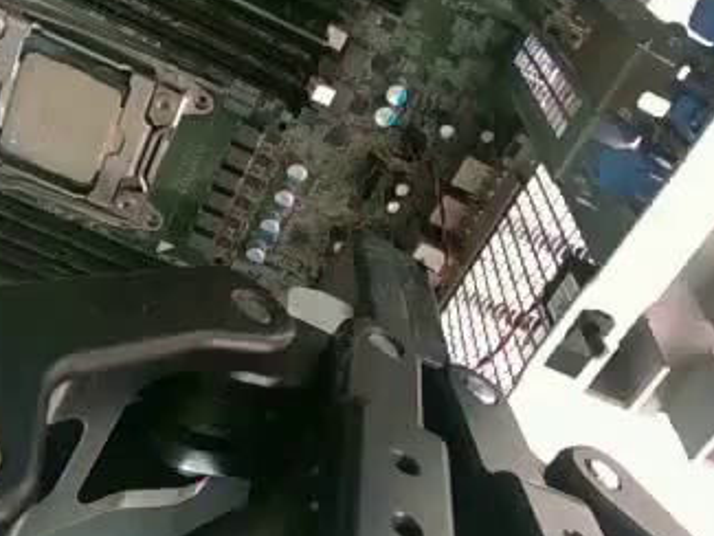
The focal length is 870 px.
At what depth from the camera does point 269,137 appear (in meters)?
0.35

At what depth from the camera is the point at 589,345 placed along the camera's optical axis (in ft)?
0.71

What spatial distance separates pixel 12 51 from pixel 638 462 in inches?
13.82

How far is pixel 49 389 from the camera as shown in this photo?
0.08 m

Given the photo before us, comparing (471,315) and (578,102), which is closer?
(578,102)

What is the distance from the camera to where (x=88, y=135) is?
0.34m

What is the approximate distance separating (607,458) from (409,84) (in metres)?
0.23

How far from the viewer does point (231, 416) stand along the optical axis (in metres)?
0.11

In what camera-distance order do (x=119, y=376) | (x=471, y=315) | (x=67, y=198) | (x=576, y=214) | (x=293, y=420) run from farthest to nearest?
(x=67, y=198)
(x=471, y=315)
(x=576, y=214)
(x=293, y=420)
(x=119, y=376)

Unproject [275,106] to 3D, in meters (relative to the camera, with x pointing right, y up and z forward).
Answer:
(-0.032, 0.062, 0.342)

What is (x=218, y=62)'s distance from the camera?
333 mm

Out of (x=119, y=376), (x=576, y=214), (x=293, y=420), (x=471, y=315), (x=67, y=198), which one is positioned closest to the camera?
(x=119, y=376)

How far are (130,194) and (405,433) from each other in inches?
10.78

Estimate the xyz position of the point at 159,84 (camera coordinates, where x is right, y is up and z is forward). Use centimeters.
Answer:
(-7.6, 7.0, 33.4)

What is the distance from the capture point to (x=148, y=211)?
1.188ft

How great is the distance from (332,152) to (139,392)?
0.827 feet

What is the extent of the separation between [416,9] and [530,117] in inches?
2.86

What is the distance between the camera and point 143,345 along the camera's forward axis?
97 millimetres

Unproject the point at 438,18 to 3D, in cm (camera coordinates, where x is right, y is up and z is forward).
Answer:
(2.9, 9.1, 32.8)

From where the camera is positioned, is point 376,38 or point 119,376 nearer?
point 119,376

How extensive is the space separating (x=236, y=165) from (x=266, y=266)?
5.0 centimetres

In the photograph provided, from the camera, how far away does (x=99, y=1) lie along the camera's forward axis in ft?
1.05

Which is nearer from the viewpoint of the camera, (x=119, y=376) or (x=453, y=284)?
(x=119, y=376)
